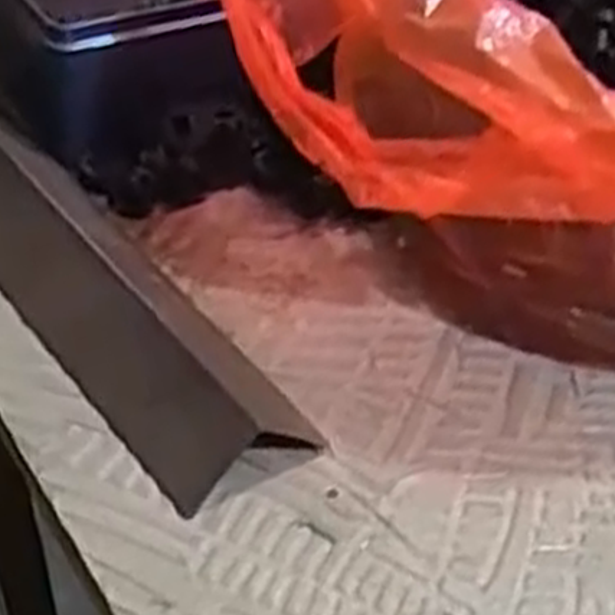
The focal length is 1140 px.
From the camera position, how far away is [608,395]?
1.248 feet

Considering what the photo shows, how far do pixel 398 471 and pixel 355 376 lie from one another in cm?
4.1

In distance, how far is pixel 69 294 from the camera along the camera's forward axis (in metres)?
0.381

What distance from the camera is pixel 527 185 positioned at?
327 millimetres

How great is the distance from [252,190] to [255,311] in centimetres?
7.2

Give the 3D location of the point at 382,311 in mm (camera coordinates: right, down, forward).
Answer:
(27, 1, 407)

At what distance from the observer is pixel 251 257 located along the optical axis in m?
0.424

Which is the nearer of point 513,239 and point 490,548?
point 490,548

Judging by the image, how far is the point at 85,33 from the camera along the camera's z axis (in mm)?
425

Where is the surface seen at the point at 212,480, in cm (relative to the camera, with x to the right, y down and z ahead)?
(-2.7, 5.0, 33.3)

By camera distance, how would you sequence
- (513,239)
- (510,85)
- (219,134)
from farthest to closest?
(219,134), (513,239), (510,85)

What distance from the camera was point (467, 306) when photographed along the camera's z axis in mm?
396

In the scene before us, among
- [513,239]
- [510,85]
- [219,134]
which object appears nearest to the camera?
[510,85]

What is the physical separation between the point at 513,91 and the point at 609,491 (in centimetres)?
12.7

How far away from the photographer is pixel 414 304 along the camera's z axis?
41.0 centimetres

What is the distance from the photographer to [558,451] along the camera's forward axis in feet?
1.181

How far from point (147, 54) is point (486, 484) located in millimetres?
213

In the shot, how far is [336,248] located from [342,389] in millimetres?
74

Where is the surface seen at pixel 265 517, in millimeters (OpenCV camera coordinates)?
(-12, 61, 334)

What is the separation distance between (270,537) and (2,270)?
0.143 metres

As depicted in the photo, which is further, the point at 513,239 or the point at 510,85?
the point at 513,239

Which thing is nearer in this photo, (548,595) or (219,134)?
(548,595)

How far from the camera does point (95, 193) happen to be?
1.468 ft
